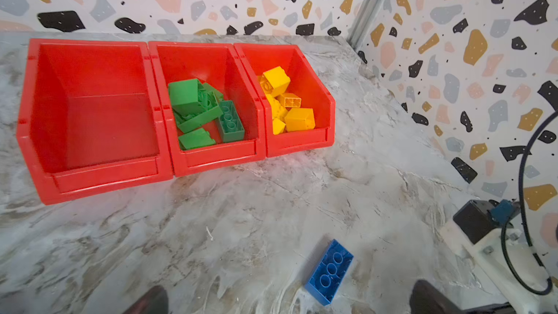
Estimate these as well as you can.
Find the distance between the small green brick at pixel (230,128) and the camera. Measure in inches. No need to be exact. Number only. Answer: 14
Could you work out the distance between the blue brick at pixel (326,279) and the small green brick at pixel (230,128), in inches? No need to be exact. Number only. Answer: 9
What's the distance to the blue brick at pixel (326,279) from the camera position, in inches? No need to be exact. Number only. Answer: 11
